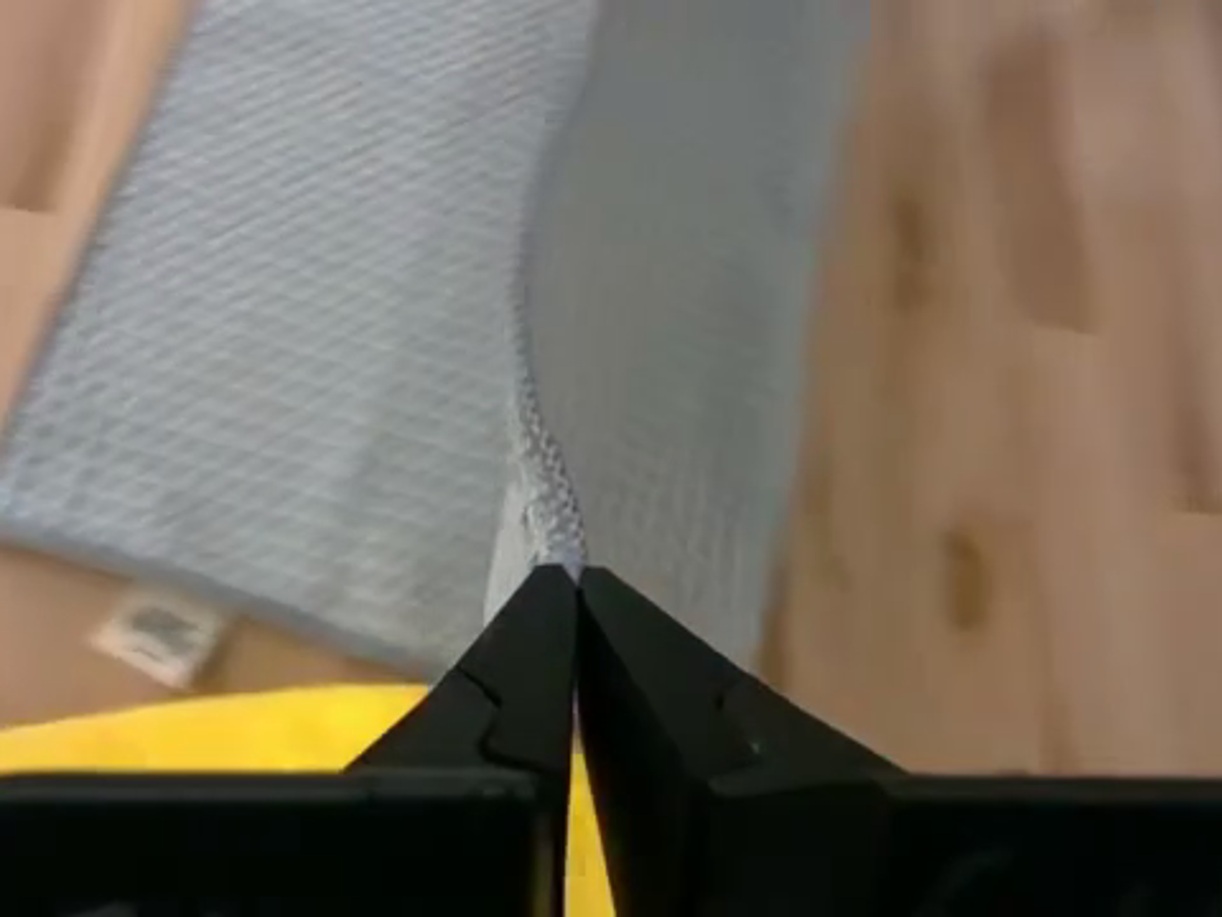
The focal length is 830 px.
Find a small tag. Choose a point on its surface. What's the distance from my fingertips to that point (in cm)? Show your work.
Where the fingertips would meet: pixel (587, 610), depth ≈ 11.0 cm
Small tag: pixel (161, 632), depth ≈ 19.4 cm
Forward = object depth - fingertip depth = 19.4 - 11.0 = 8.4 cm
Right of the fingertips ≈ -9.3 cm
Down from the fingertips ≈ 2.0 cm
Straight-line distance = sqrt(forward^2 + right^2 + down^2) = sqrt(8.4^2 + (-9.3)^2 + 2.0^2) = 12.7 cm
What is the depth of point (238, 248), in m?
0.22
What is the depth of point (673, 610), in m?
0.23
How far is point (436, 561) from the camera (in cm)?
21.4
